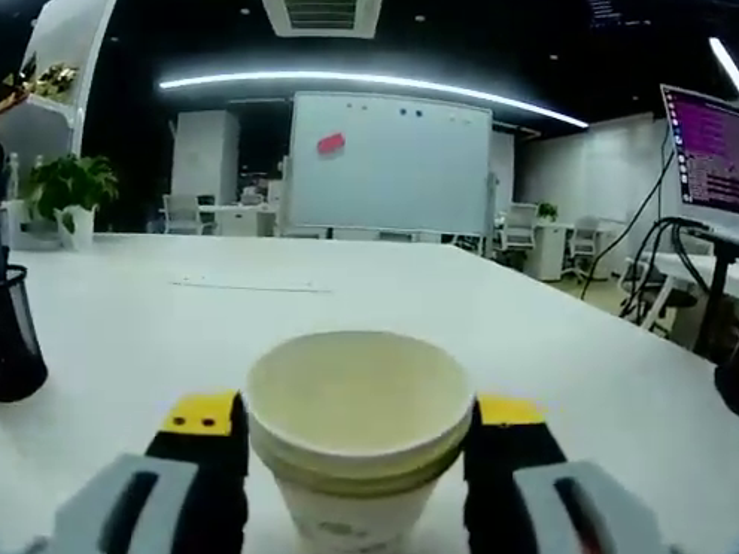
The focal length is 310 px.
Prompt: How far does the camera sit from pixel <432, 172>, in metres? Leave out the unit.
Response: 1.278

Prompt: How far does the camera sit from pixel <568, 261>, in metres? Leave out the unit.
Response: 3.731

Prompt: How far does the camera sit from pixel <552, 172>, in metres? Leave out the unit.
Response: 4.990

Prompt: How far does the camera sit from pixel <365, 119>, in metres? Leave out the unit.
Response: 1.213

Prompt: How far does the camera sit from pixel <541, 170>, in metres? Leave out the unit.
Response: 5.261

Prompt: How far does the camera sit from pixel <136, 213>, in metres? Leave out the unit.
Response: 4.030

